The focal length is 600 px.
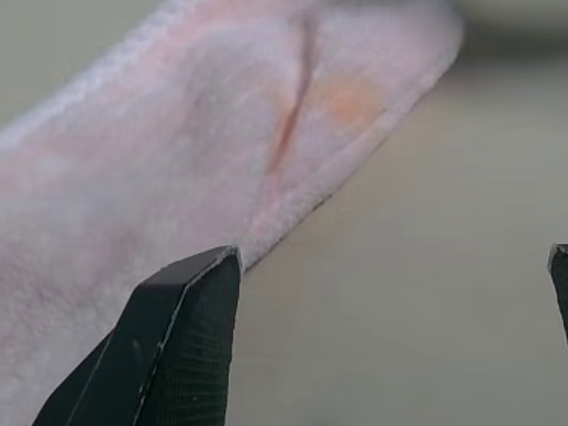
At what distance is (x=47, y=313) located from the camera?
0.509 feet

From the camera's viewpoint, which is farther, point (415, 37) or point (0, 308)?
point (415, 37)

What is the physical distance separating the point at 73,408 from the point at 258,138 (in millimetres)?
138

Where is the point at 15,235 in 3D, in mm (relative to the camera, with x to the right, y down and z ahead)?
(-71, 6, 166)

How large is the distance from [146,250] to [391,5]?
0.491 ft

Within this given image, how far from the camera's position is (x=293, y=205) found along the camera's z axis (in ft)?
0.614

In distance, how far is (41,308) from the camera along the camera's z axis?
0.155 m

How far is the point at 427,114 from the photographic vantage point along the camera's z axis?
0.217 meters

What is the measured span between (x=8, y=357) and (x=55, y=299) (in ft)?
0.057

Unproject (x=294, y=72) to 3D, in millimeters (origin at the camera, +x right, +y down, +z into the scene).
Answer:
(4, -50, 214)

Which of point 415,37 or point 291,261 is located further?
point 415,37

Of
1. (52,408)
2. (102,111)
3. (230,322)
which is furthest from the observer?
(102,111)

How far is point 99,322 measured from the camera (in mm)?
152

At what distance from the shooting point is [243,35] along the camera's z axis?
233 millimetres

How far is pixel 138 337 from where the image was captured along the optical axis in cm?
7.0

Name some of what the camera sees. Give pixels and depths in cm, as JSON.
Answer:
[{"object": "towel", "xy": [146, 169], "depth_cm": 19.1}]

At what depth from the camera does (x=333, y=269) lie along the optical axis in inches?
6.73

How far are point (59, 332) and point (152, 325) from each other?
9.0 cm
